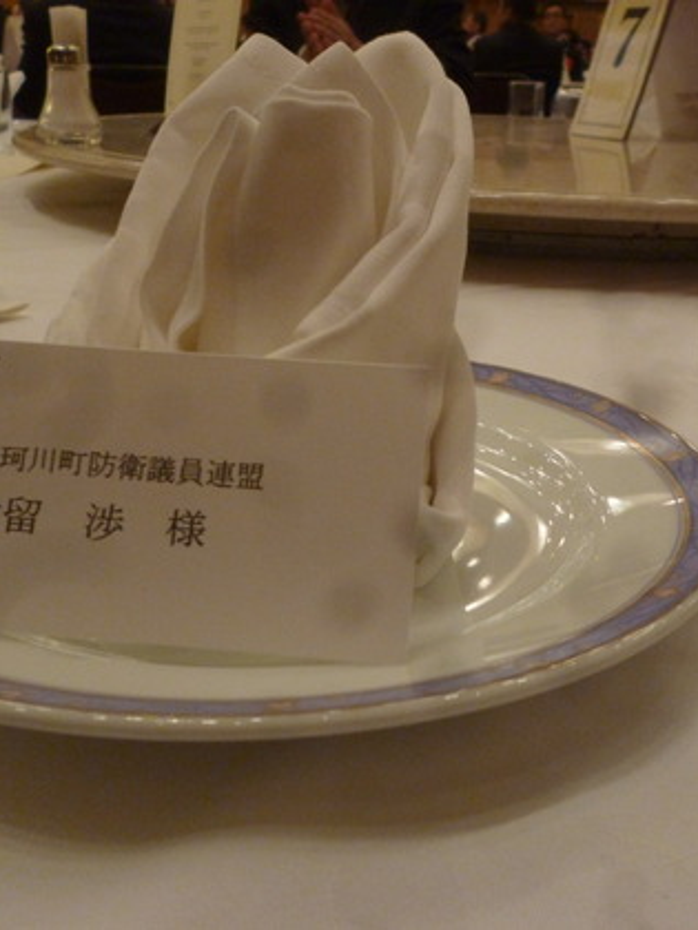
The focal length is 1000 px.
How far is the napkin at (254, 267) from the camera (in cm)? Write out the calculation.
Edges: (419, 41), (419, 582)
True size ≈ 12.6 cm
Size in pixels = 582 − 41 = 541 px
Distance = focal length × true size ÷ size in pixels = 1000 × 12.6 ÷ 541 = 23.3 cm
